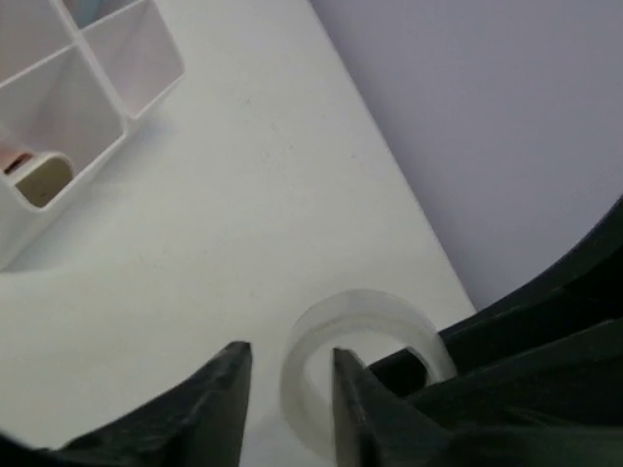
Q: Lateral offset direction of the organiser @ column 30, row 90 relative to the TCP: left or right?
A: left
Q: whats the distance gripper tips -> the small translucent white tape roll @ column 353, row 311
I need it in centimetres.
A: approx. 2.8 centimetres
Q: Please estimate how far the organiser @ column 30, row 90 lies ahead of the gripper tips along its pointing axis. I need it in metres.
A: approx. 0.160 metres
